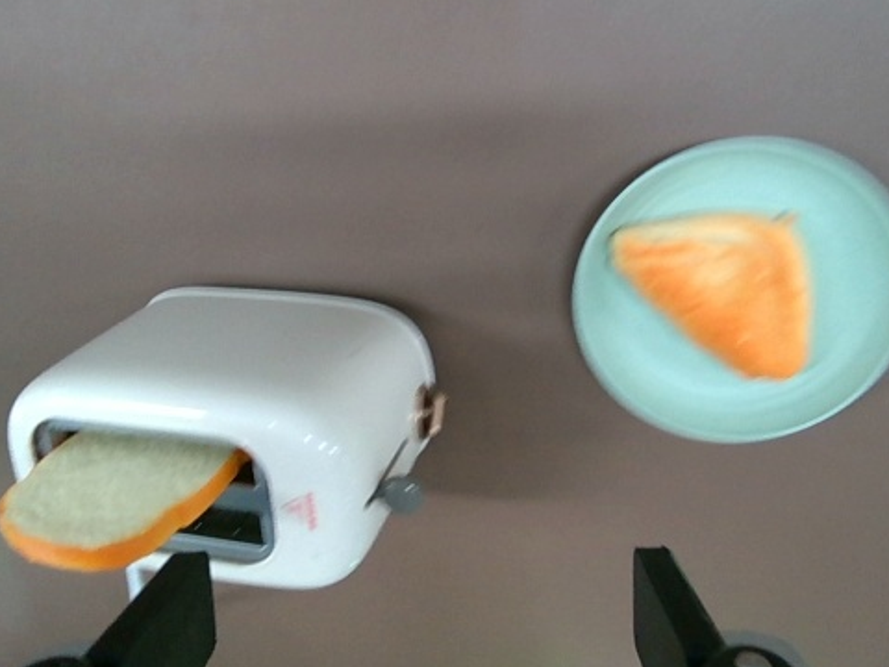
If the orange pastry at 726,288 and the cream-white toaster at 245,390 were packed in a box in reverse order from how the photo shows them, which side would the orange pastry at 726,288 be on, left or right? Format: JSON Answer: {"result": "left"}
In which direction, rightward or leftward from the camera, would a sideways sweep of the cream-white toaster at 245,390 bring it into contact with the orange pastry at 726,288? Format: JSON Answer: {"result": "rightward"}
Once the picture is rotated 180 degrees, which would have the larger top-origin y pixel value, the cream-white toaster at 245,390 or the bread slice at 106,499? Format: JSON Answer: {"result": "the cream-white toaster"}
